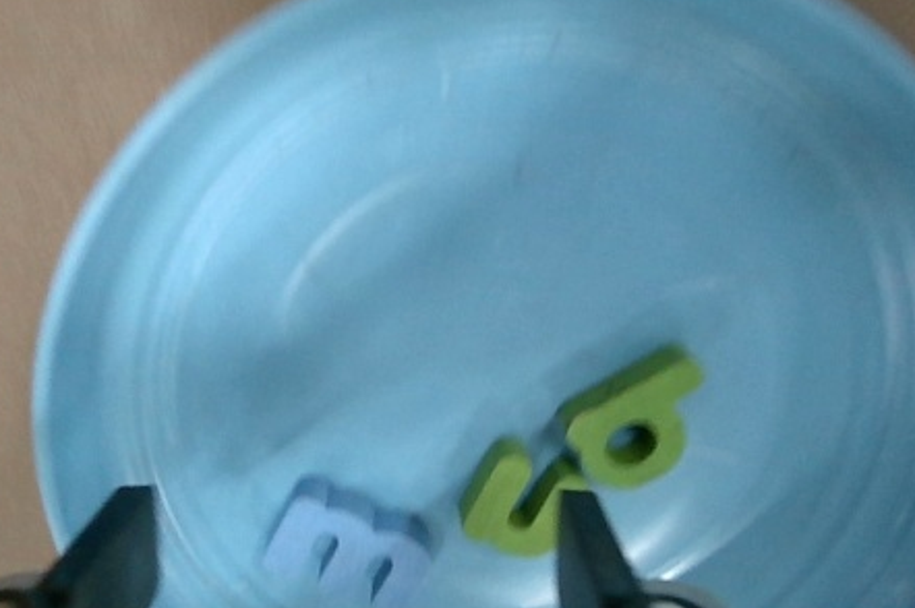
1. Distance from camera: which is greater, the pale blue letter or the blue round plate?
pale blue letter
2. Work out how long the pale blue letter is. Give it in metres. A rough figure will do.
0.04
